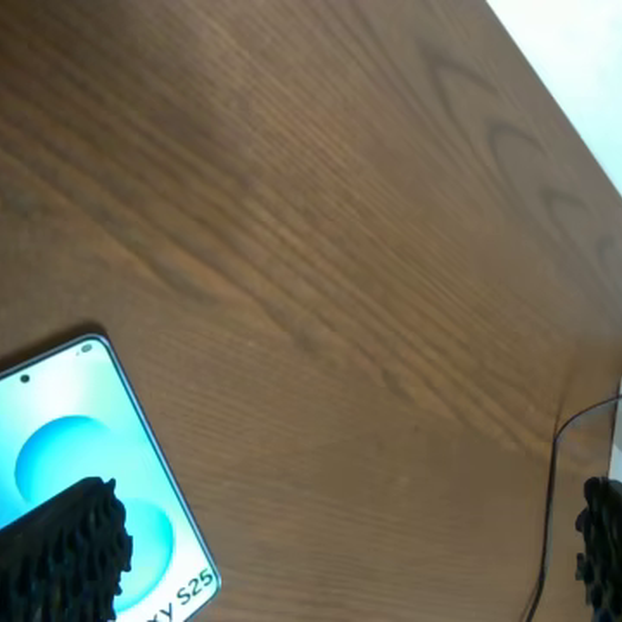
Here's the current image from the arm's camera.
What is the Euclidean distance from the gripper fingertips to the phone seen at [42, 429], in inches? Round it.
That's about 7 inches.
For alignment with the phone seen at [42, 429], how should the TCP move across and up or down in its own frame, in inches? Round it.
The gripper should go 5 inches left and 3 inches down.
